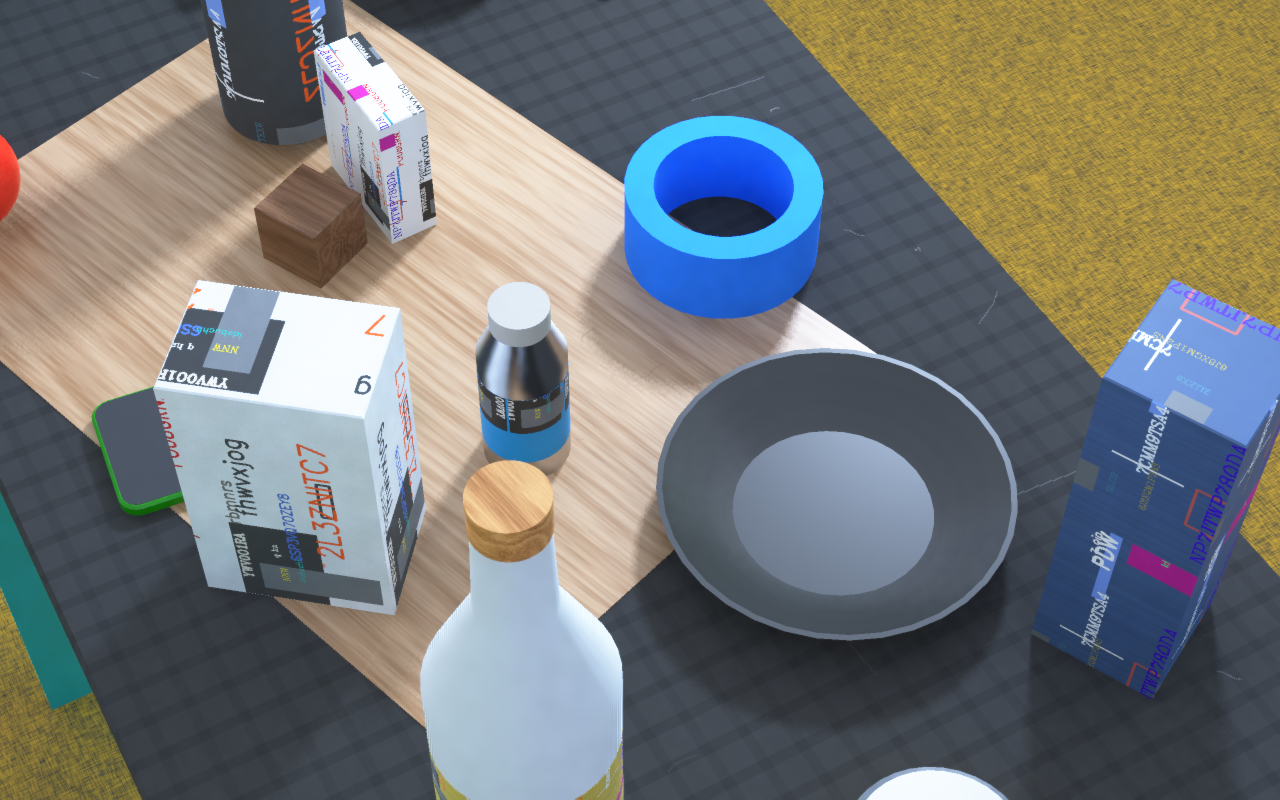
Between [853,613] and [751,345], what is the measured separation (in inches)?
7.20

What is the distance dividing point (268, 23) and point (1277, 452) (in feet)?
4.689

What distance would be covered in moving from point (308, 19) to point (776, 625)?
43.0cm

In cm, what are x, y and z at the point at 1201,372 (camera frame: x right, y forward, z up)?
(23.1, 87.3, 1.1)

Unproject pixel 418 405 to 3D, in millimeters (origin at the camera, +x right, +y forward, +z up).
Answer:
(-116, 1112, -3)

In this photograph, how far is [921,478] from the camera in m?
1.079

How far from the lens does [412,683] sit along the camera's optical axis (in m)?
1.007

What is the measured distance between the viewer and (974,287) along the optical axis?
1166 mm

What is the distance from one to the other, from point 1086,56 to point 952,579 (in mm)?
1732

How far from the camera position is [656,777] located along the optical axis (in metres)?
0.977

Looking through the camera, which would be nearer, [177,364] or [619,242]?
[177,364]

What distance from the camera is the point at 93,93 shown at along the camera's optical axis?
1.258 m

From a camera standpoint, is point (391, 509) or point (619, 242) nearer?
point (391, 509)

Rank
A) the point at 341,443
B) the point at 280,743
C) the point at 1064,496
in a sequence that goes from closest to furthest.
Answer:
1. the point at 341,443
2. the point at 280,743
3. the point at 1064,496

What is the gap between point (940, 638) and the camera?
3.363 ft

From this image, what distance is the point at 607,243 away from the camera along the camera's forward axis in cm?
118.4

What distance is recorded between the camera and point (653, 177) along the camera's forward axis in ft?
3.771
